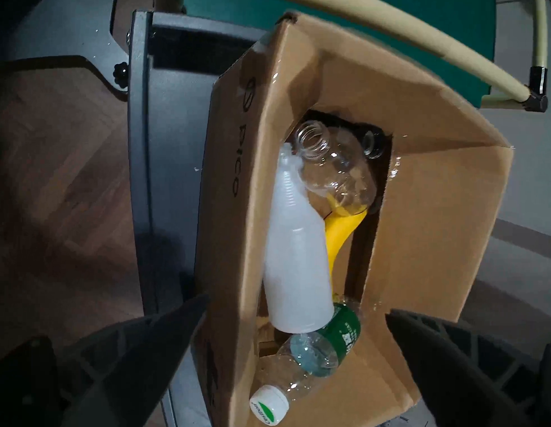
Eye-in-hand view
Is point 82,21 or is point 353,172 the farther one from the camera?
point 82,21
Is point 397,375 or is point 133,16 the farther one from the camera?
point 397,375
Is point 110,225 or is point 174,126 the farther one from the camera?
point 110,225
What depth does the camera see point 62,160 at in centimetres?
89.0
how far point 174,126 from point 110,225
I need it in centimetres.
92.5
Estimate, in the real 3D scene, the distance from point 62,160 to point 353,172. I need it in centimetres.
104.1
